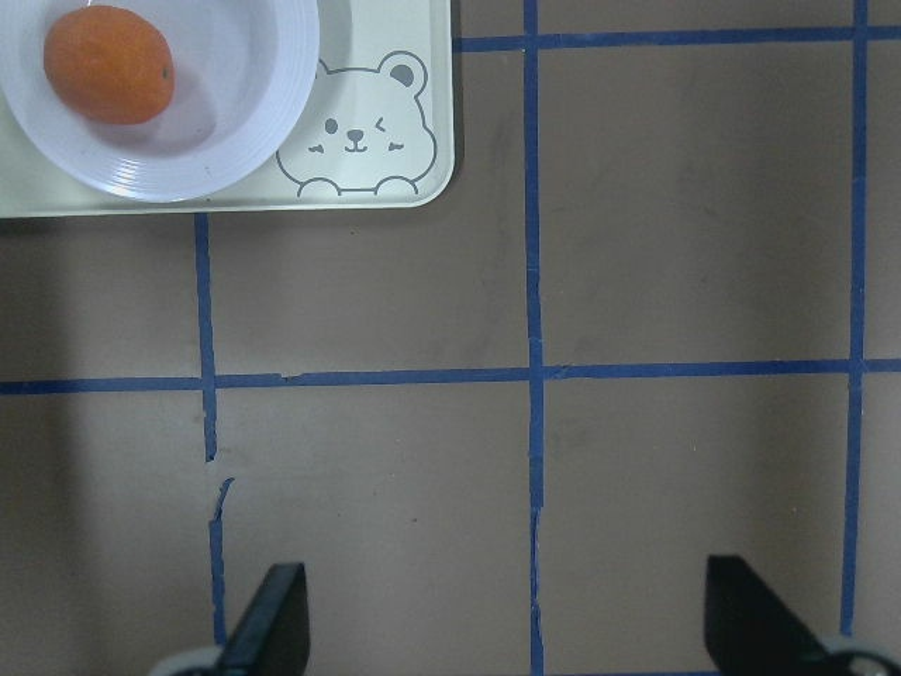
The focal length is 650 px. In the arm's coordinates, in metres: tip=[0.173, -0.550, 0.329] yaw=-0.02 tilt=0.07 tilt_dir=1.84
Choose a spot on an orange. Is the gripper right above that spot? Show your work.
Orange: at (107, 57)
Where the gripper would land: (480, 404)
Gap right in the picture ≈ -0.232 m
Gap up in the picture ≈ 0.230 m
Picture right, in the arm's axes = (cos(yaw), sin(yaw)) = (cos(-0.02), sin(-0.02)) = (1.000, -0.020)
Picture up, in the arm's axes = (-sin(yaw), cos(yaw)) = (0.020, 1.000)
Move = gap right * picture right + gap up * picture up = -0.232 * (1.000, -0.020) + 0.230 * (0.020, 1.000) = (-0.227, 0.235) m
Goal = tip + move = (0.173, -0.550) + (-0.227, 0.235) = (-0.054, -0.315) m
Length of the move = sqrt((-0.227)^2 + 0.235^2) = 0.327 m
Lined up (within 0.02 m)? 0.327 >= 0.02, so no
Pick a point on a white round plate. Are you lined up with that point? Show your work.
White round plate: at (245, 55)
Where the gripper would land: (480, 404)
Gap right in the picture ≈ -0.165 m
Gap up in the picture ≈ 0.254 m
Picture right, in the arm's axes = (cos(yaw), sin(yaw)) = (cos(-0.02), sin(-0.02)) = (1.000, -0.020)
Picture up, in the arm's axes = (-sin(yaw), cos(yaw)) = (0.020, 1.000)
Move = gap right * picture right + gap up * picture up = -0.165 * (1.000, -0.020) + 0.254 * (0.020, 1.000) = (-0.160, 0.257) m
Goal = tip + move = (0.173, -0.550) + (-0.160, 0.257) = (0.013, -0.293) m
Length of the move = sqrt((-0.160)^2 + 0.257^2) = 0.303 m
Lined up (within 0.02 m)? 0.303 >= 0.02, so no
